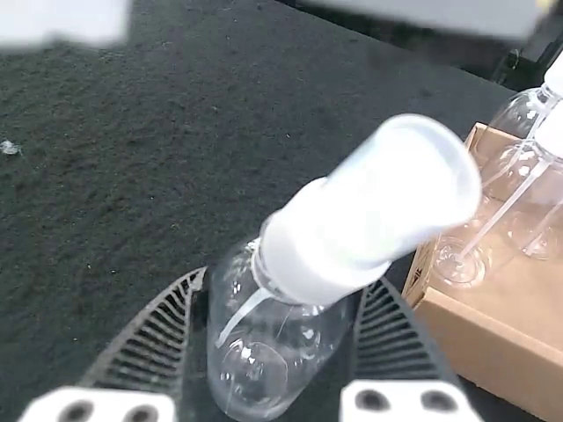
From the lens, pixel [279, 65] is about 0.347 m away.
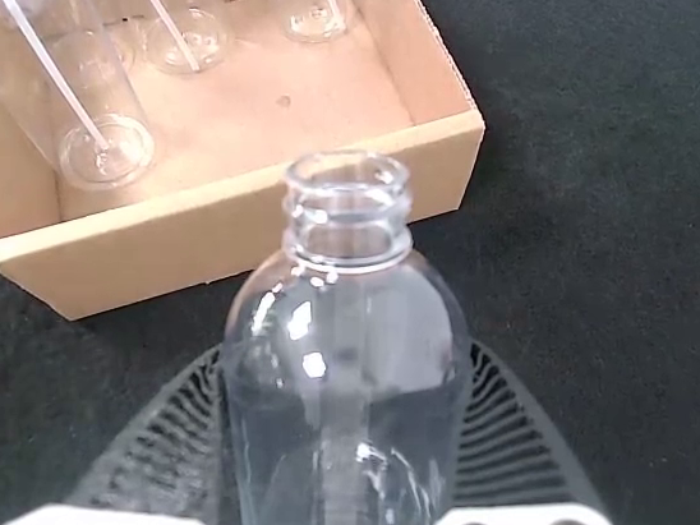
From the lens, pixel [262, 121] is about 0.237 m away.
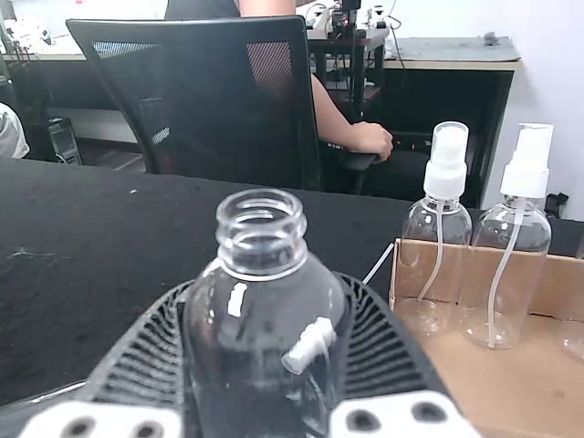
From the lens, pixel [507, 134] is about 2.001 m away.
